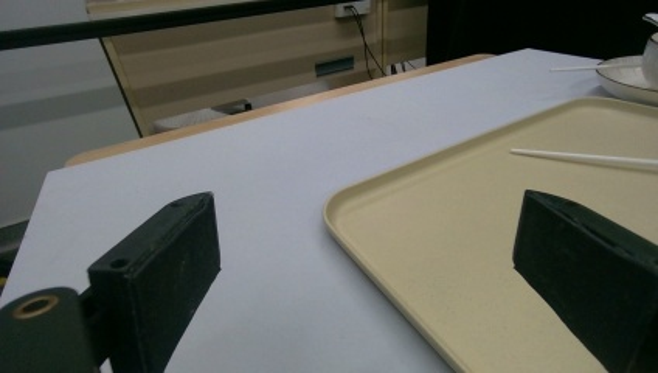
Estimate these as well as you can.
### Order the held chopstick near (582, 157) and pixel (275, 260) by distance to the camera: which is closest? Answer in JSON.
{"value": "pixel (275, 260)"}

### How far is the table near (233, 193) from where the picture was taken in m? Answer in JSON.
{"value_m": 0.303}

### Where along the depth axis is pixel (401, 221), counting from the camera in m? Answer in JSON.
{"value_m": 0.249}

